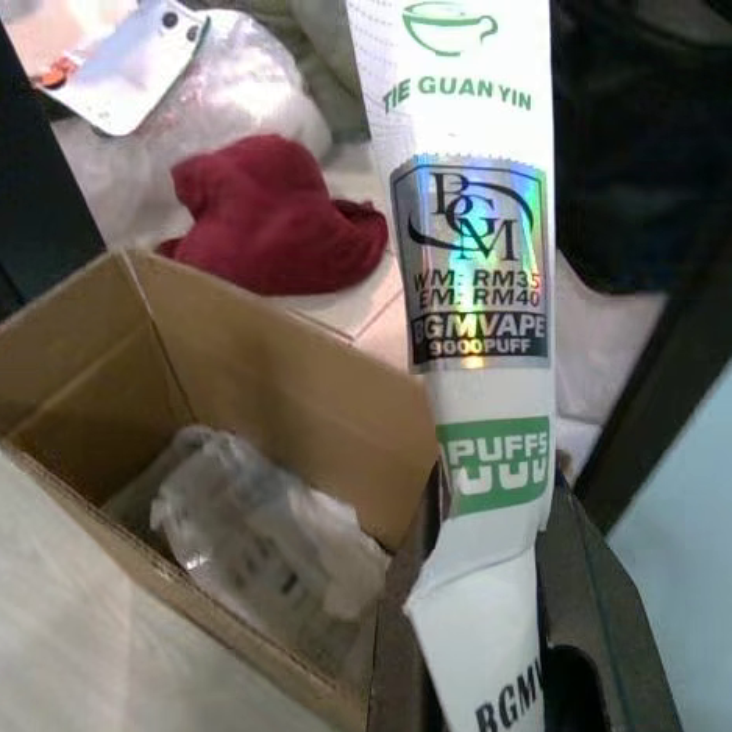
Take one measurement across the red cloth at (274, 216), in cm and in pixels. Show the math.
Physical size ≈ 35.9 cm
Edge pixels: (172, 175), (378, 259)
Size in pixels = √((378 − 172)² + (259 − 175)²) = 222 px
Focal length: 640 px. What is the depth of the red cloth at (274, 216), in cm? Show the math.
Distance from the camera = focal length × physical size ÷ size in pixels = 640 × 35.9 ÷ 222 = 103.5 cm
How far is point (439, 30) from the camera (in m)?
0.066
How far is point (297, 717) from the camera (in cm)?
68.3
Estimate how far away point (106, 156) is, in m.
1.030
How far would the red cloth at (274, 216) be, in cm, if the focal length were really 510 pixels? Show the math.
Distance from the camera = focal length × physical size ÷ size in pixels = 510 × 35.9 ÷ 222 = 82.5 cm
